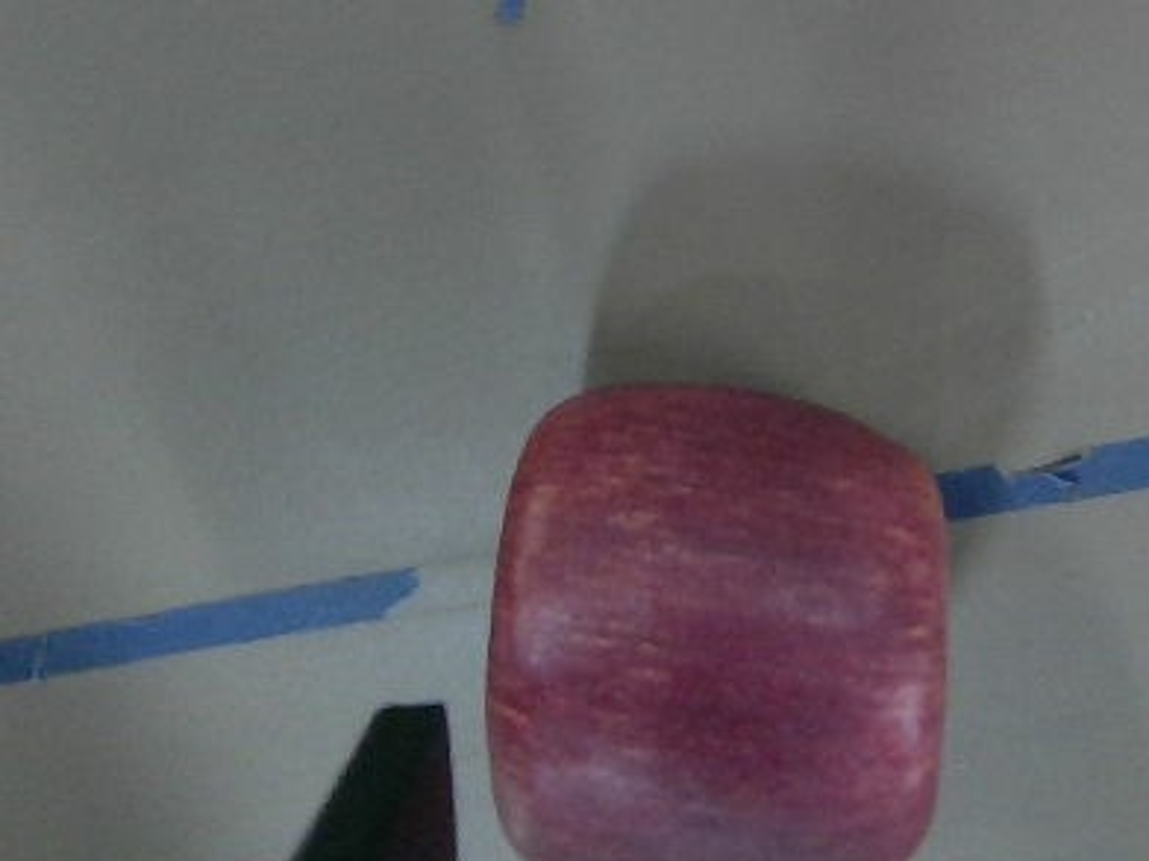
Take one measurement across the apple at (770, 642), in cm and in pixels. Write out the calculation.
True size ≈ 6.4 cm
Edges: (492, 642), (944, 642)
Size in pixels = 944 - 492 = 452 px
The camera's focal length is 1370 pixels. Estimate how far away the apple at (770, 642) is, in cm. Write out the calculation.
Distance = focal length * true size / size in pixels = 1370 * 6.4 / 452 = 19.4 cm
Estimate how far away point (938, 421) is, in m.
0.236
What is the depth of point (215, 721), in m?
0.271
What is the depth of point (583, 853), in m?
0.199
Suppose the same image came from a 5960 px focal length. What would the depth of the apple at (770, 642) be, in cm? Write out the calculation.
Distance = focal length * true size / size in pixels = 5960 * 6.4 / 452 = 84.4 cm
